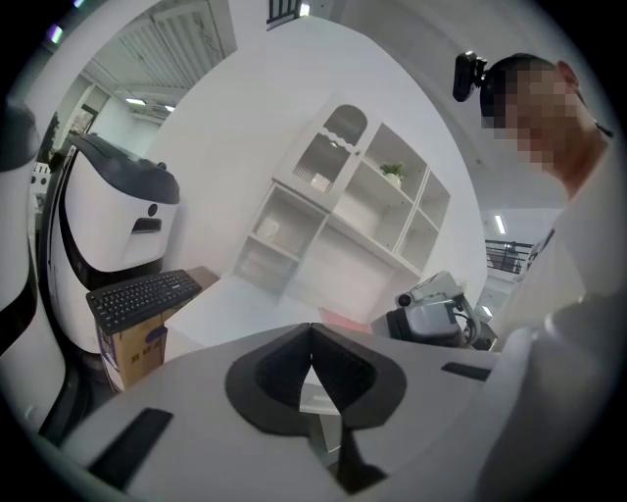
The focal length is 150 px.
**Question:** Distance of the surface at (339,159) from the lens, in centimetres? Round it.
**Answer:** 60 centimetres from the camera.

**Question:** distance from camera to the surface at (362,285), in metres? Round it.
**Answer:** Its depth is about 0.94 metres.

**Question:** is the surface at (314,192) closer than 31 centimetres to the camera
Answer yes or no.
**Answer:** no

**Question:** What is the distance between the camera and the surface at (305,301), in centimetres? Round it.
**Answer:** Somewhere near 88 centimetres.

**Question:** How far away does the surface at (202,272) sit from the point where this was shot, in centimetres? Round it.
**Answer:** Close to 68 centimetres.

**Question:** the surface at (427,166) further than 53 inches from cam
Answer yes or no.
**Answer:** no

